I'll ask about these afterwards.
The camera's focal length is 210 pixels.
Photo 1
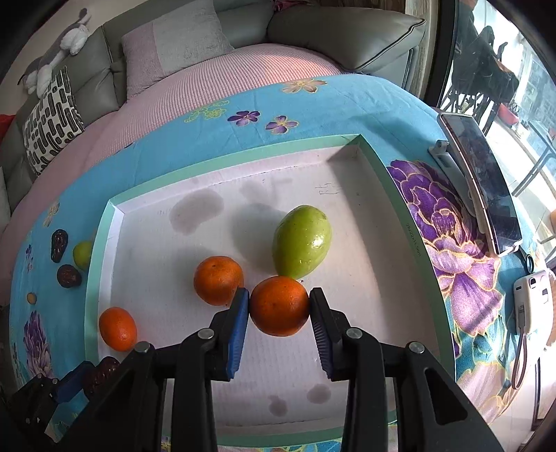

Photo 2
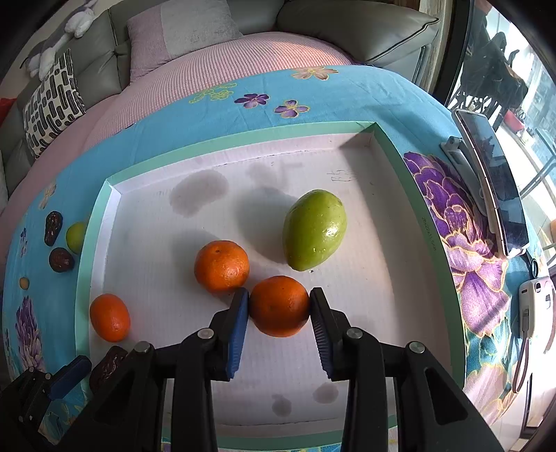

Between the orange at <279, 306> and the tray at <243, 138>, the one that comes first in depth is the orange.
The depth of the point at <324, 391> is 11.1 centimetres.
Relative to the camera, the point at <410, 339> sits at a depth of 11.6 centimetres.
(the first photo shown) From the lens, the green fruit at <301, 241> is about 13.4 centimetres away.
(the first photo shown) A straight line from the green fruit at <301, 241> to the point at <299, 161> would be 10.5 centimetres long.
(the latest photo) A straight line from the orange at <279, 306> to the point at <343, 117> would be 22.2 centimetres long.
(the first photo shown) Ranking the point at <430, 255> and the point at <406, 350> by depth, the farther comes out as the point at <430, 255>.
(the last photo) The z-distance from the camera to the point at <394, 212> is 15.6 centimetres.
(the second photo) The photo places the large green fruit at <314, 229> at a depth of 12.2 centimetres.
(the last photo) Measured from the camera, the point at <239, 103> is 25.0 centimetres away.
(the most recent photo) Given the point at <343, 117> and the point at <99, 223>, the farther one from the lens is the point at <343, 117>.
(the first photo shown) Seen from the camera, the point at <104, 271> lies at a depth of 17.2 centimetres.
